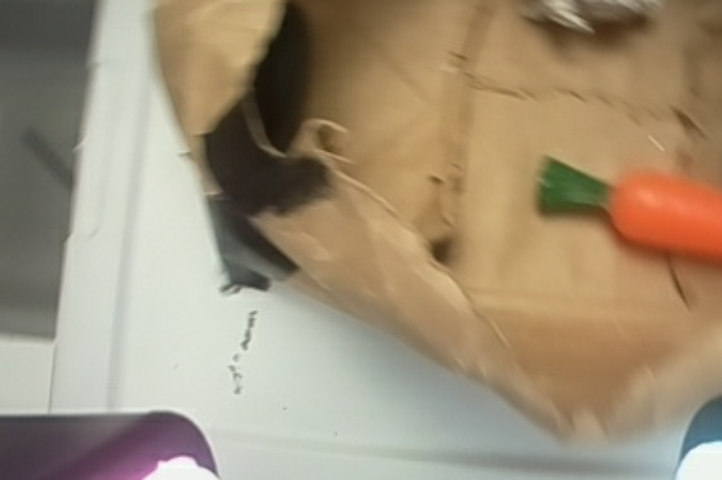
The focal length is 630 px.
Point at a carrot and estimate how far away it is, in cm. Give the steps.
Pixel: (669, 214)
Edges: (686, 254), (703, 186)
Apparent size = sqrt((703 - 686)**2 + (254 - 186)**2) = 70 px
Real size ~ 2.8 cm
Distance = focal length * real size / apparent size = 630 * 2.8 / 70 = 25.2 cm
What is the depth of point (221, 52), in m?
0.157
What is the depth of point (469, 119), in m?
0.273
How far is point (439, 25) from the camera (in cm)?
27.6
